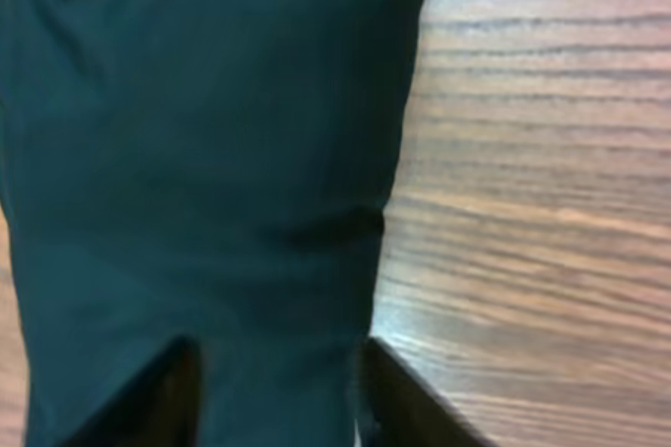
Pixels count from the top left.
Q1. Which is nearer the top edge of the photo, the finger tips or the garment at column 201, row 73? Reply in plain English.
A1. The garment at column 201, row 73 is closer to the top edge than the finger tips.

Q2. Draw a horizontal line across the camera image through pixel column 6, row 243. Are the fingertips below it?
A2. Yes.

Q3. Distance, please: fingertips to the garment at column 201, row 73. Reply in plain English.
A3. The gap is 11.0 centimeters.

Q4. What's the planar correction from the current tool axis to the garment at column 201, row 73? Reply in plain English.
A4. You'd move 2.7 centimeters left and 3.6 centimeters up.

